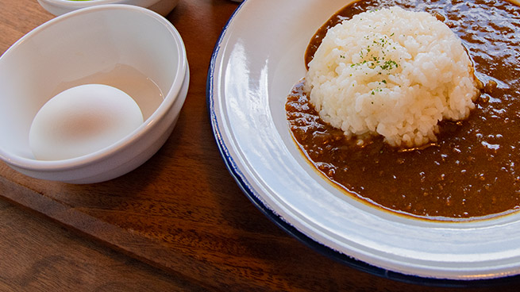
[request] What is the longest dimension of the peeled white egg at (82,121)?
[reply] 5.6 centimeters
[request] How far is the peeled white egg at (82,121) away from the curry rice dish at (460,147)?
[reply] 18.8 centimeters
